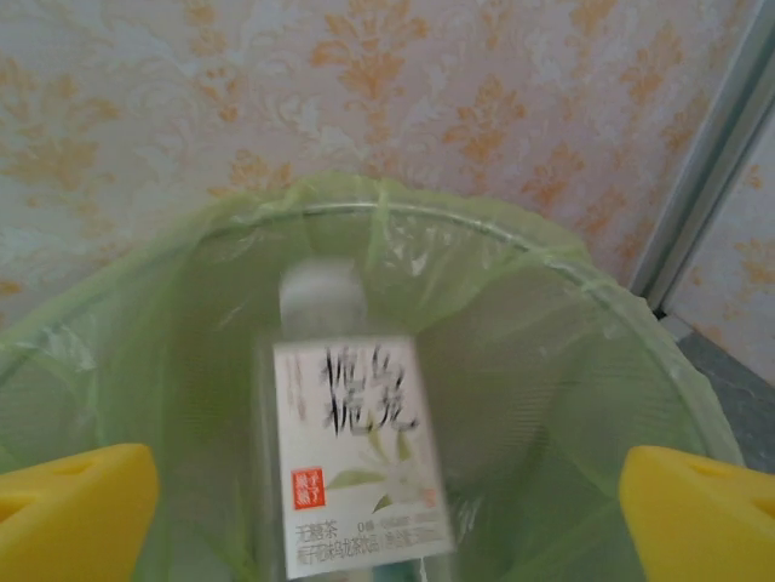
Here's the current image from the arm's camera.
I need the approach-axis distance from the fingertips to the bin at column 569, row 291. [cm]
10.8 centimetres
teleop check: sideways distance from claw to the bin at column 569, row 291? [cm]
7.4 centimetres to the right
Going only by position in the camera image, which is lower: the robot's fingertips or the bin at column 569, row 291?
the robot's fingertips
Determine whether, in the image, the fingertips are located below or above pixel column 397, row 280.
below
